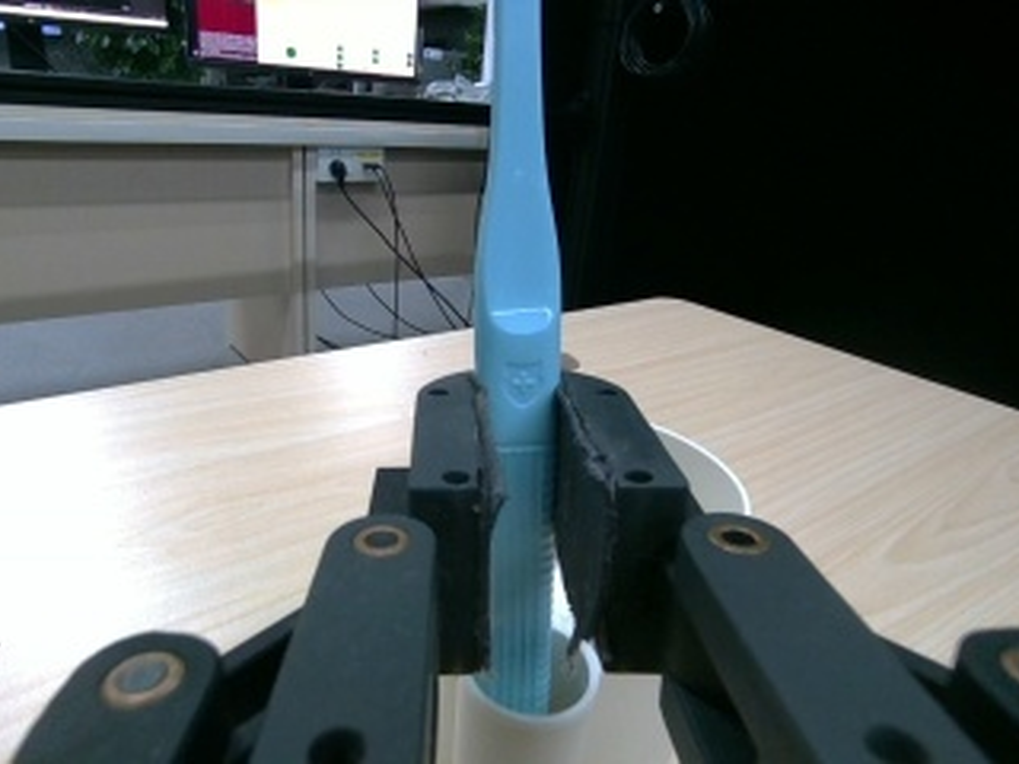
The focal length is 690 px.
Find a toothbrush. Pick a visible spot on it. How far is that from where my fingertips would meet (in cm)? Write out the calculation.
Where the fingertips would meet: at (524, 421), depth: about 11.2 cm
Toothbrush: at (514, 246), depth: about 9.3 cm
Ahead = object depth - fingertip depth = 9.3 - 11.2 = -1.9 cm
Right of the fingertips: about -0.3 cm
Down from the fingertips: about -2.5 cm
Distance = sqrt(ahead^2 + right^2 + down^2) = sqrt((-1.9)^2 + (-0.3)^2 + (-2.5)^2) = 3.2 cm
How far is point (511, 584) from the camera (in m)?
0.101
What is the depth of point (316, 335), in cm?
178.9
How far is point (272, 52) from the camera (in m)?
1.729
